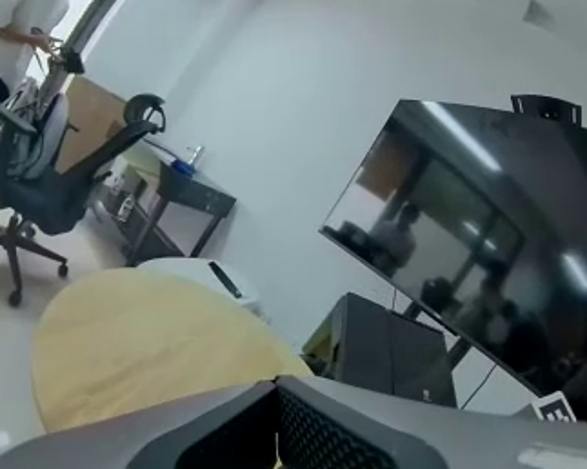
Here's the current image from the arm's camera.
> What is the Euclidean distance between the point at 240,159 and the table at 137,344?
1.36 metres
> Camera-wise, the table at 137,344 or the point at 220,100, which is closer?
The table at 137,344
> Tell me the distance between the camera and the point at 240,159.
1.57 metres
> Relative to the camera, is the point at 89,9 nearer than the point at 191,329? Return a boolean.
False
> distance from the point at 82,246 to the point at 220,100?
1.35 metres
